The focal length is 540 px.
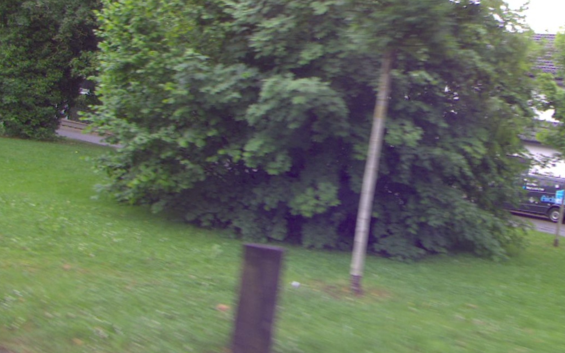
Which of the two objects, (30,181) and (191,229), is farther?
(30,181)

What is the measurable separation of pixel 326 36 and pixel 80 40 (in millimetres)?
21639

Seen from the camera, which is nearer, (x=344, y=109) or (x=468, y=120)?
(x=344, y=109)

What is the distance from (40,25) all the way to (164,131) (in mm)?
20139

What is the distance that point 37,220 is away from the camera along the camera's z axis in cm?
795

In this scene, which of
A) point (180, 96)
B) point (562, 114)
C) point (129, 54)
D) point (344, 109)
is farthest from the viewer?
point (562, 114)

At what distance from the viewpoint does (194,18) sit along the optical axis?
9345mm

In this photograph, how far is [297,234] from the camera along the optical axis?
9.68 meters

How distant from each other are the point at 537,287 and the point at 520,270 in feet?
5.43

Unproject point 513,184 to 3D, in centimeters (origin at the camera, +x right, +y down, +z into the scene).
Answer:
(501, 18, 1121)

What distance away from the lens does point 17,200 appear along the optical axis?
10.2 meters

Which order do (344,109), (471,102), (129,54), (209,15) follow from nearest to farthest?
(344,109) < (209,15) < (471,102) < (129,54)

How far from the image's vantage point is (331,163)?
29.7ft

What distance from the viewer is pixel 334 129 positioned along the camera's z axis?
8182mm

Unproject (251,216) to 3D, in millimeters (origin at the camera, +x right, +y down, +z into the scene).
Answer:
(-490, 652, 9420)

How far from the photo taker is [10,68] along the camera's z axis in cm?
2648

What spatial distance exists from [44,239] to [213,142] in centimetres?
402

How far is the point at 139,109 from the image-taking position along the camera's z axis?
32.3 ft

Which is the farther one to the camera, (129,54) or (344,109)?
(129,54)

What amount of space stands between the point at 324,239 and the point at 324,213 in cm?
64

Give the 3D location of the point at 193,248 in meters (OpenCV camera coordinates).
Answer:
(-1.16, 0.92, 7.61)

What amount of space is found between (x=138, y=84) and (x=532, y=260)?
8714mm

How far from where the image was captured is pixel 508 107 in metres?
9.45
